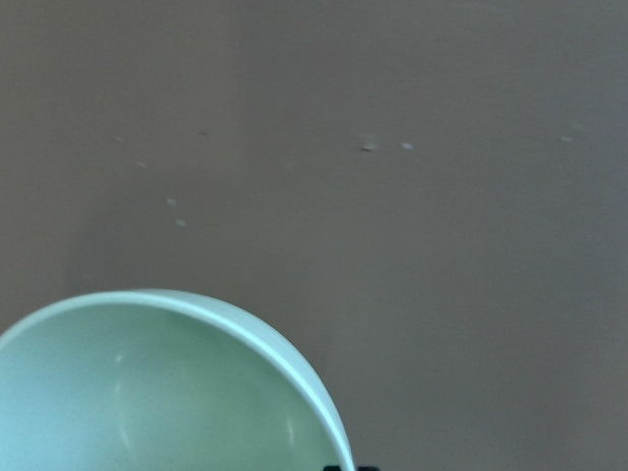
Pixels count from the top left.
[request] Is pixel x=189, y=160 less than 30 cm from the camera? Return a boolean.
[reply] true
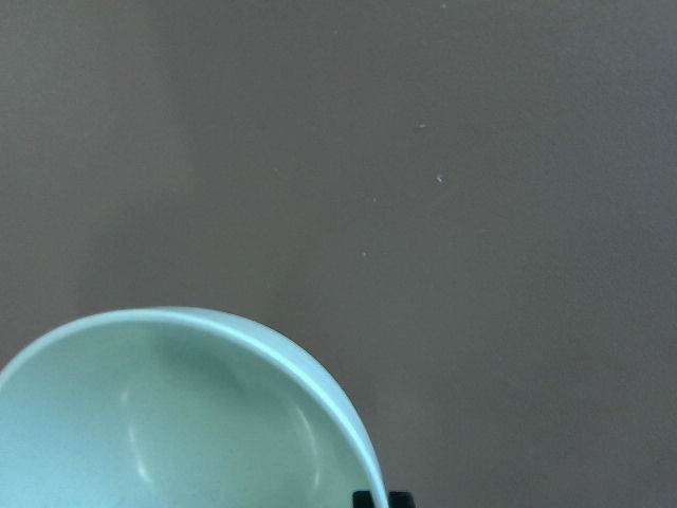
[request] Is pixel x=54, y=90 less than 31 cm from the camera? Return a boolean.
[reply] true
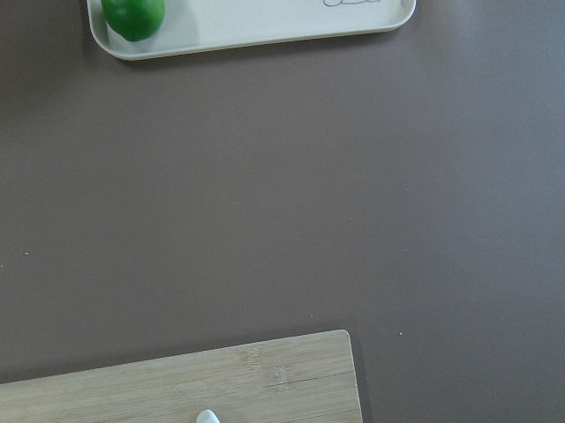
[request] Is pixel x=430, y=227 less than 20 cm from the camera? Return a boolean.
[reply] false
